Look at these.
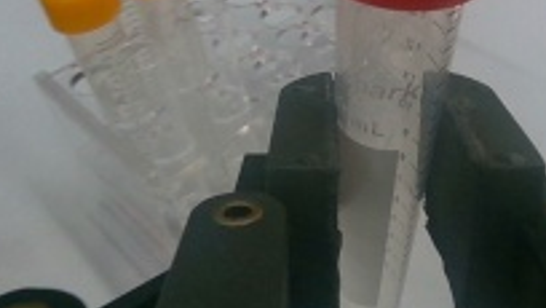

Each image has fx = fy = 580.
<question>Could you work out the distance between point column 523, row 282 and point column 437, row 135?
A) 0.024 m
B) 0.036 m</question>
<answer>A</answer>
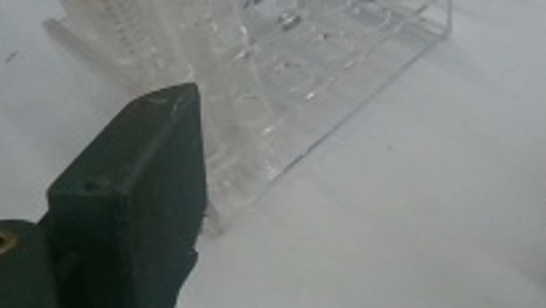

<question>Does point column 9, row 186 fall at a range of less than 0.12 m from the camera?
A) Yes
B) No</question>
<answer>B</answer>
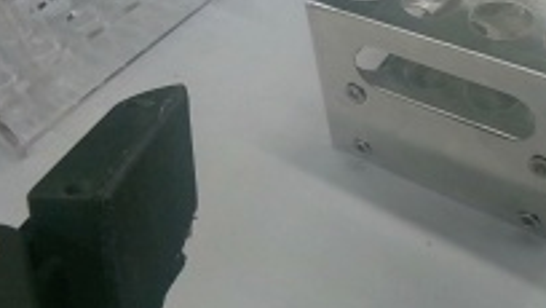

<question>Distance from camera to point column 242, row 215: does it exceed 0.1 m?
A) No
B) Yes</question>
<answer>B</answer>
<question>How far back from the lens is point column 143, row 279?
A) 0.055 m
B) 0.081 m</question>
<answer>B</answer>
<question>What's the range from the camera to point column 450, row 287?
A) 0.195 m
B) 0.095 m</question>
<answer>A</answer>
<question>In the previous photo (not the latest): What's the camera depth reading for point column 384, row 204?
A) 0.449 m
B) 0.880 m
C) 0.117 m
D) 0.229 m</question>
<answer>D</answer>
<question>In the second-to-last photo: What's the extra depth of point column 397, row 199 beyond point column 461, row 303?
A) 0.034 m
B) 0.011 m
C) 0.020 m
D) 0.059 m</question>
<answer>A</answer>
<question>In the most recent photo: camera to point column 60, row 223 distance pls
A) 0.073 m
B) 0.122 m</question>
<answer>A</answer>
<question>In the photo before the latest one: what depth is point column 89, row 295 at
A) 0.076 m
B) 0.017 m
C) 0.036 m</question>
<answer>A</answer>
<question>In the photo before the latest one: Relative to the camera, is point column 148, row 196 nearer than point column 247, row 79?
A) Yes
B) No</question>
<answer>A</answer>
